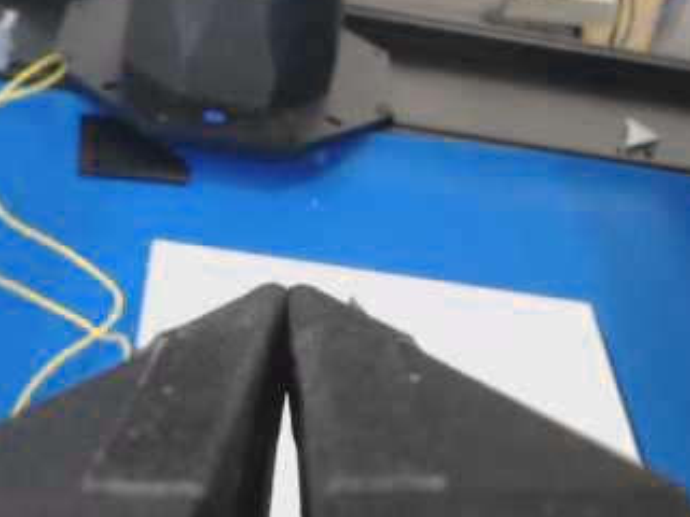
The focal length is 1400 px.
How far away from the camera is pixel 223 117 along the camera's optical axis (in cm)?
71.9

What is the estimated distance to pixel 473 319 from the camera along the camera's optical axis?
65.0 cm

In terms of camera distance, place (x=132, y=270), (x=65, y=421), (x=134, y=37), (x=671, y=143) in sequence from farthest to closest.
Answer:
(x=671, y=143) → (x=134, y=37) → (x=132, y=270) → (x=65, y=421)

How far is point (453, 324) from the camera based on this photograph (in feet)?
2.111

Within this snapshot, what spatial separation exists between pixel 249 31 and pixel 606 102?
294 mm

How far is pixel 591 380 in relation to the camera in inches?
24.68

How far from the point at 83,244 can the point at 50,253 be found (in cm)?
1.7

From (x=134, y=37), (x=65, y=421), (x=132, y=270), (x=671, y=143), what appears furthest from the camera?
(x=671, y=143)

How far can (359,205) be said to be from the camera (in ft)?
2.378

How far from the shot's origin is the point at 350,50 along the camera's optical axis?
83.8 centimetres

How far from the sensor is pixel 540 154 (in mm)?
811

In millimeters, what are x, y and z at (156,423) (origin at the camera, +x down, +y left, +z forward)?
(11, 13, 95)

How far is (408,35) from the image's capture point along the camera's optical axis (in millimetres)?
908

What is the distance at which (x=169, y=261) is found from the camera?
64.7 centimetres

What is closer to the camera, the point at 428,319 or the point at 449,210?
the point at 428,319

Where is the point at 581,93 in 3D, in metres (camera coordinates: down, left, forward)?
(-0.105, -0.151, 0.901)

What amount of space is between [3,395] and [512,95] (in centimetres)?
43.5

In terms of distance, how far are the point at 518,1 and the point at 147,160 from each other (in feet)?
1.585

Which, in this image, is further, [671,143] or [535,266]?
[671,143]

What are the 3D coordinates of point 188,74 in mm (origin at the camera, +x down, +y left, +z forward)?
(-94, 79, 711)

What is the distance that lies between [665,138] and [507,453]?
799mm

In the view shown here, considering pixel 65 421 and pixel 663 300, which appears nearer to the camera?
pixel 65 421

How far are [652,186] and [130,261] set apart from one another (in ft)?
1.047
